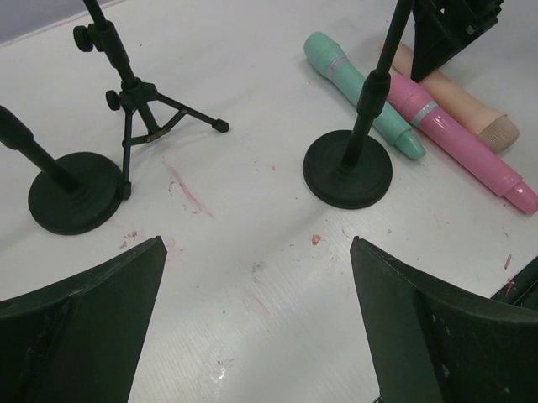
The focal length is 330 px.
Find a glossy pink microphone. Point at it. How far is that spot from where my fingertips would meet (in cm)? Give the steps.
Where the fingertips would meet: pixel (257, 246), depth ≈ 14.9 cm
Glossy pink microphone: pixel (409, 98), depth ≈ 41.8 cm
Ahead = object depth − fingertip depth = 41.8 − 14.9 = 26.9 cm
Right of the fingertips ≈ 18.4 cm
Down from the fingertips ≈ -15.6 cm
Distance = √(ahead² + right² + down²) = √(26.9² + 18.4² + (-15.6)²) = 36.1 cm
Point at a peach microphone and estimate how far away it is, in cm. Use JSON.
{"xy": [486, 122], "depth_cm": 39.5}
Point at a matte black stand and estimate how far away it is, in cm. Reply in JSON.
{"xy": [102, 35], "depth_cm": 29.0}
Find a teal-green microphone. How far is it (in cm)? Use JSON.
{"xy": [325, 54], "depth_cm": 45.4}
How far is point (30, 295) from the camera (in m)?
0.09
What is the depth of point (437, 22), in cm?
38.5
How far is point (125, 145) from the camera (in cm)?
37.2
